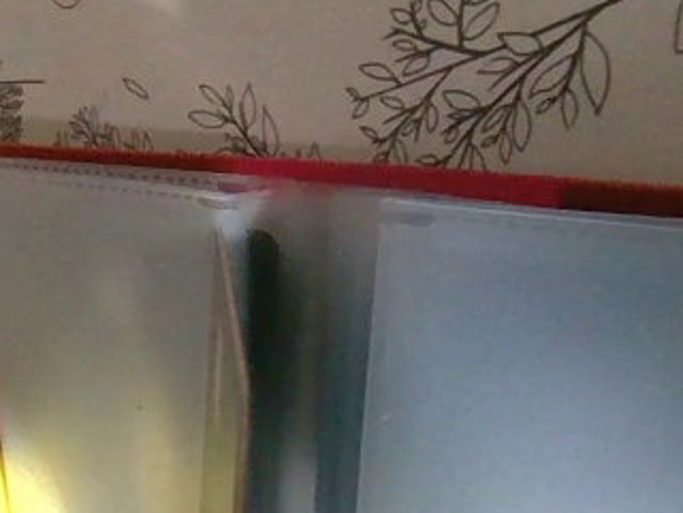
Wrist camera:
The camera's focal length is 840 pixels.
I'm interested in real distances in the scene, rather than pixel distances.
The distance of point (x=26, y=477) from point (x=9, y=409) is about 1.3 cm.
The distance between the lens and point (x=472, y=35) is 9.6 cm.
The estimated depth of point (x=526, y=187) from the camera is 9.4 cm.
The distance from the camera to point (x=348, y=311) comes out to 10.0 cm.
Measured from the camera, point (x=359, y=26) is 10.3 cm away.
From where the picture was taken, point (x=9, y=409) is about 13.8 cm away.
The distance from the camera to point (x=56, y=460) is 13.4 cm.
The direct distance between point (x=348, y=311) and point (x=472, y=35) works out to 3.3 cm.
